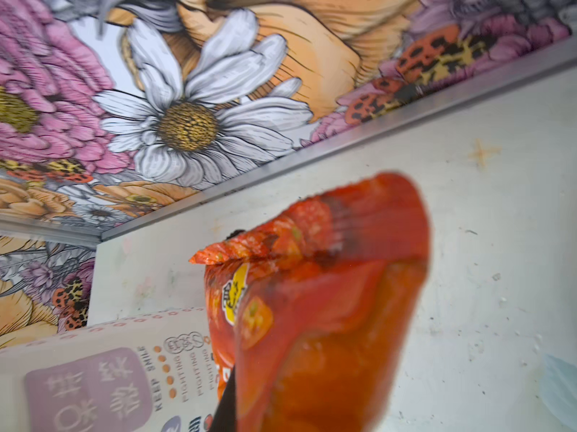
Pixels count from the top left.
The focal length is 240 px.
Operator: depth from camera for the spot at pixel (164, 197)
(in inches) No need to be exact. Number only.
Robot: 21
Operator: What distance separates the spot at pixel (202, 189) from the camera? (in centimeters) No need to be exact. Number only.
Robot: 51
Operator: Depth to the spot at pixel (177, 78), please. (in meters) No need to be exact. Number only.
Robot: 0.26
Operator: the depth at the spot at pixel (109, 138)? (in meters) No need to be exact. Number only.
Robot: 0.33
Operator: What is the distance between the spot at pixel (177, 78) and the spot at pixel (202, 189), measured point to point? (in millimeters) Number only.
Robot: 274
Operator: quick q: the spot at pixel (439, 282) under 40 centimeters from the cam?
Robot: yes
